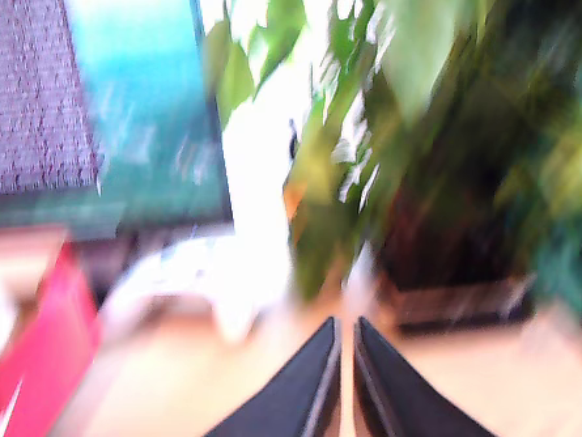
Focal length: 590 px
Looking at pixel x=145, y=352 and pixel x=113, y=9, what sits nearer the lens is pixel x=113, y=9.
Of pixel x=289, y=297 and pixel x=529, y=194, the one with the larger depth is pixel x=289, y=297.
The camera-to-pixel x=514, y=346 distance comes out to 49.0 centimeters.
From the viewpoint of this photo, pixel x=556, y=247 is 51.4 centimeters away.
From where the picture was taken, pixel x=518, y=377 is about 45.3 centimeters away.
